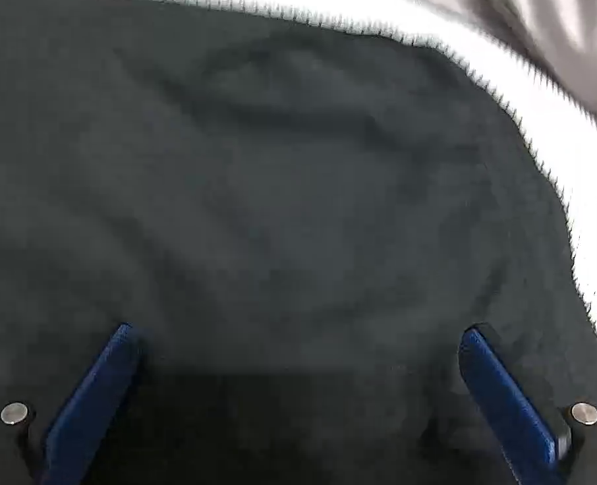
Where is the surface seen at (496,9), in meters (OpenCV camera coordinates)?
(0.219, -0.250, 0.356)

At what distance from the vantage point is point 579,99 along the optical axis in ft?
1.159

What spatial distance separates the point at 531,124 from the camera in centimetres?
29.5

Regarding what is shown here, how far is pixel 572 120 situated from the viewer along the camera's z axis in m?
0.328

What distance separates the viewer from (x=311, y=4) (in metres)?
0.310

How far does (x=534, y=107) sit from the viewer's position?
1.026 ft

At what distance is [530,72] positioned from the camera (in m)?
0.353

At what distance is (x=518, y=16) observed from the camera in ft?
1.094

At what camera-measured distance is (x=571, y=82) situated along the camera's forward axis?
1.126ft

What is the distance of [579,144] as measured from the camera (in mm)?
307
